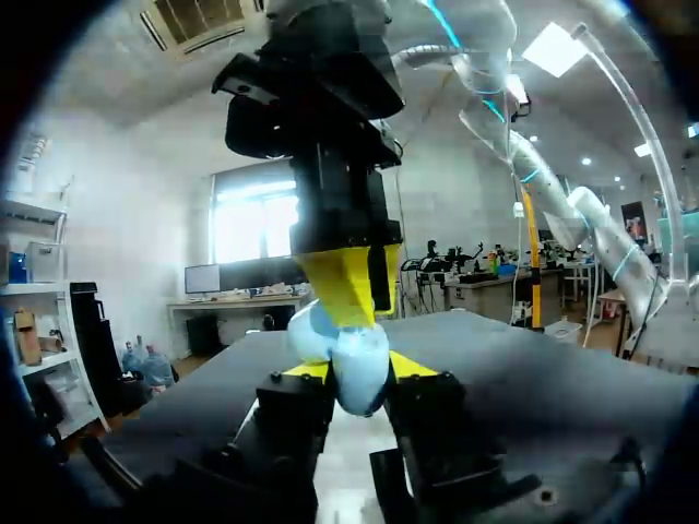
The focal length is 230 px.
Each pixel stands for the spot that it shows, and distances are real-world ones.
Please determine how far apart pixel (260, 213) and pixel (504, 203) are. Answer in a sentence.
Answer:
I'd say 3.50 m.
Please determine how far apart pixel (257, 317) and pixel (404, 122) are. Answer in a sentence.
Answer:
I'd say 3.03 m.
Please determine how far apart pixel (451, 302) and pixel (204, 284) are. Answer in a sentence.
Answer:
I'd say 2.67 m.
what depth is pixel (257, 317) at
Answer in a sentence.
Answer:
I'd estimate 2.51 m.
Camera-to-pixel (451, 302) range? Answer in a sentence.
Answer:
That's 1.73 m.
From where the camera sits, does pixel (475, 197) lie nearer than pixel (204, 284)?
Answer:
no
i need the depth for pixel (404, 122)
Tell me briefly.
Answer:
2.48 m, roughly.
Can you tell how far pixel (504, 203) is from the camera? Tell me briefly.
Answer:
Depth: 2.85 m.
